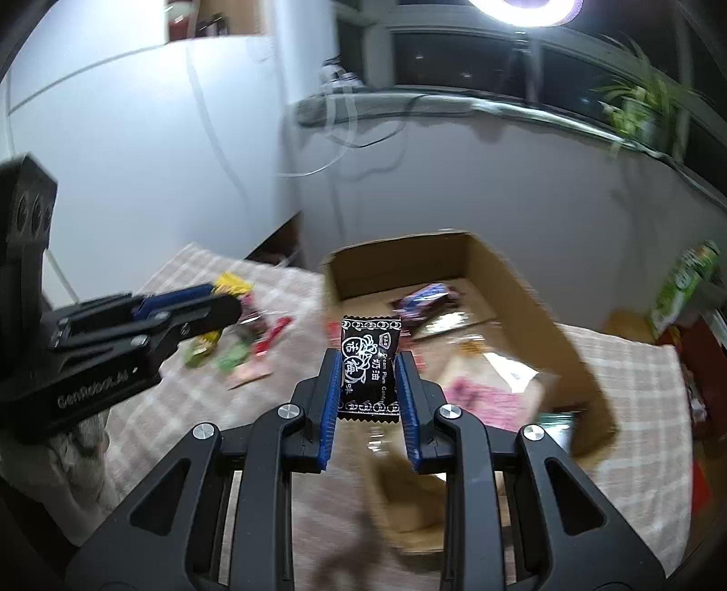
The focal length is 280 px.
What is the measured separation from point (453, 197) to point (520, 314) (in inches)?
17.15

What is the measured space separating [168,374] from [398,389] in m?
0.271

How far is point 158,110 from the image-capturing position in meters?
0.305

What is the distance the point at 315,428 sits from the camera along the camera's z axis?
73 millimetres

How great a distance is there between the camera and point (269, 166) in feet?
2.047

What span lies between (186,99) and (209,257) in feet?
1.011

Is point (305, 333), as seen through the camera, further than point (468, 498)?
Yes

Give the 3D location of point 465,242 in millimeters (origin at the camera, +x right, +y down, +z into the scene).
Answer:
(111, -50, 296)

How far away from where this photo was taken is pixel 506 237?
0.599 metres

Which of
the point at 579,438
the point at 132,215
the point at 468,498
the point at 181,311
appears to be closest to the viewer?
the point at 468,498

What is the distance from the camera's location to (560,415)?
147mm

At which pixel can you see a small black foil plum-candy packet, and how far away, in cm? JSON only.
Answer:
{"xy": [370, 364], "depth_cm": 12.3}

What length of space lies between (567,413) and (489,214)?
0.526 meters

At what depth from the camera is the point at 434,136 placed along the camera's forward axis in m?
0.527

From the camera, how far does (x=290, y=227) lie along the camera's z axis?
2.718 ft

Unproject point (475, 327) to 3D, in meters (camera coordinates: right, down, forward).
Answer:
(0.111, 0.041, 0.266)

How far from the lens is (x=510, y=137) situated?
1.502ft

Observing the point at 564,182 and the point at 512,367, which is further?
the point at 564,182
